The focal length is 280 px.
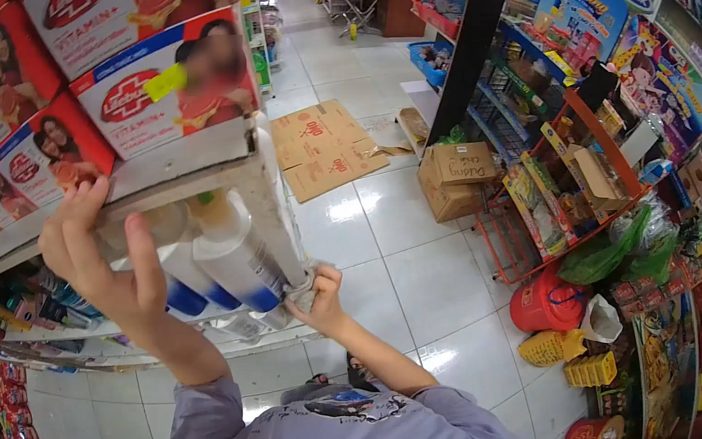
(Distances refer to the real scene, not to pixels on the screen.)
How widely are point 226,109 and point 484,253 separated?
1.541 metres

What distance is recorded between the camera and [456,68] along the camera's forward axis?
3.438ft

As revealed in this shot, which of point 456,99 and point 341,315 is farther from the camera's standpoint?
point 456,99

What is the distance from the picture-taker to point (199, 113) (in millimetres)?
120

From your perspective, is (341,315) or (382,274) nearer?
(341,315)

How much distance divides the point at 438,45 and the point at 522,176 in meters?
0.898

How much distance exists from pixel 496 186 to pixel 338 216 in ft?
3.027

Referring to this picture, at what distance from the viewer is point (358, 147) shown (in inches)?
67.72

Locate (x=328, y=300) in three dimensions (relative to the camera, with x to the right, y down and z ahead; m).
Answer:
(-0.027, 0.099, 0.334)

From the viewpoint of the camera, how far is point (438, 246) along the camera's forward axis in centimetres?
146.5

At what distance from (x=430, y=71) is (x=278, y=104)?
1.196 meters

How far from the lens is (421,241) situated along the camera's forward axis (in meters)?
1.456

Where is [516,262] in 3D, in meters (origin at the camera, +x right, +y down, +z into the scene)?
(0.939, 0.244, 1.371)

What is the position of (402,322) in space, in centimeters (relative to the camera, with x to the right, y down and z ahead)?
(24.7, 49.2, 125.6)

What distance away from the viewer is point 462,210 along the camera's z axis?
1451 millimetres

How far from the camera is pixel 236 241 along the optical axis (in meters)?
0.229

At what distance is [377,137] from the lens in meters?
1.767

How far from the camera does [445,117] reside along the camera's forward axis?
1.309 metres

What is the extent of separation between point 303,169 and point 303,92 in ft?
2.524

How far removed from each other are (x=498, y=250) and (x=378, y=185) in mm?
798
